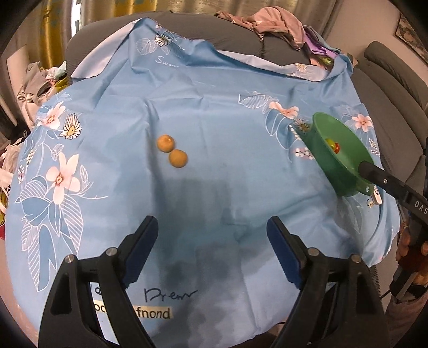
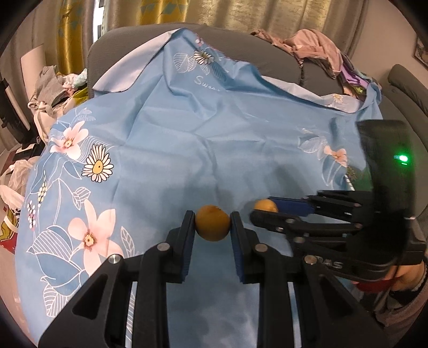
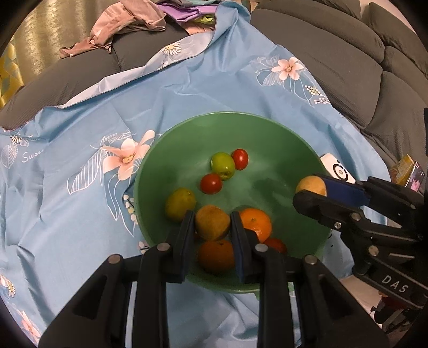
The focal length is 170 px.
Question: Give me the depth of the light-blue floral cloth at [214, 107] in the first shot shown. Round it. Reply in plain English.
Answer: Estimated at 32 cm.

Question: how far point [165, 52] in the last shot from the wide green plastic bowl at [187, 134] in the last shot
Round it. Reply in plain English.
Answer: Straight line: 39 cm.

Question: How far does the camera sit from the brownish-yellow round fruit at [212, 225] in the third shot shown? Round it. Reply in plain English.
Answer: 10 cm or so.

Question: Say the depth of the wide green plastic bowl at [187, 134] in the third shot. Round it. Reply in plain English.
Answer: Depth: 20 cm.

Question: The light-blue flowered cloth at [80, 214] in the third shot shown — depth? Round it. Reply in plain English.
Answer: I'd say 19 cm.

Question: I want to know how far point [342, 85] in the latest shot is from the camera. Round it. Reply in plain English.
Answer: About 40 cm from the camera.

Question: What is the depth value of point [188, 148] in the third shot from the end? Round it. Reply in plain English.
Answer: The depth is 26 cm.

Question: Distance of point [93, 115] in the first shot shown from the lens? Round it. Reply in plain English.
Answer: Roughly 23 cm.

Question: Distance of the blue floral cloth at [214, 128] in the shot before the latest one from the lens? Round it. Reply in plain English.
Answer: Its depth is about 27 cm.

